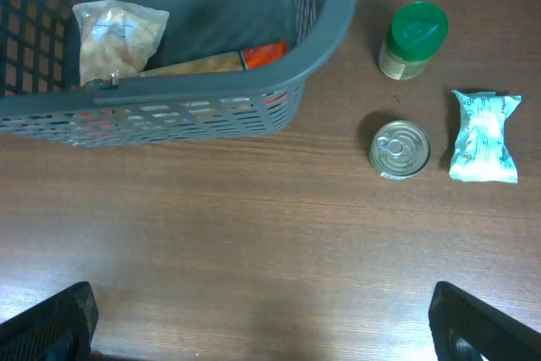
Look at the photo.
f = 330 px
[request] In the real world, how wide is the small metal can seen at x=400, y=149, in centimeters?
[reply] Close to 7.5 cm.
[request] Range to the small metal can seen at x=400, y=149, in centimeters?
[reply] 42.9 cm or so.
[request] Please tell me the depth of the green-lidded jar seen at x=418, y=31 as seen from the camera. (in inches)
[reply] 15.3 in or so.
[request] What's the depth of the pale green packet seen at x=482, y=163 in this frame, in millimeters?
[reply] Depth: 415 mm.
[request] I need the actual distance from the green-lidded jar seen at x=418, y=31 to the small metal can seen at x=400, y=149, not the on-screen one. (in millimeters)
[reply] About 145 mm.
